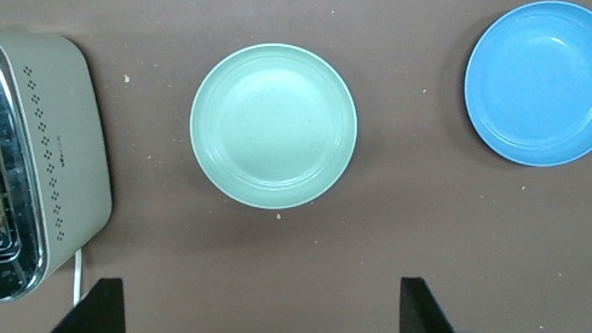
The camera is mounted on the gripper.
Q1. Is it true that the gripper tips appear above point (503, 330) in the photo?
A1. yes

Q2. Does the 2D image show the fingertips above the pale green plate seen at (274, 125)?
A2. no

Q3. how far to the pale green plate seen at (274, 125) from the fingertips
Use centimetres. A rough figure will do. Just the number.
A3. 42

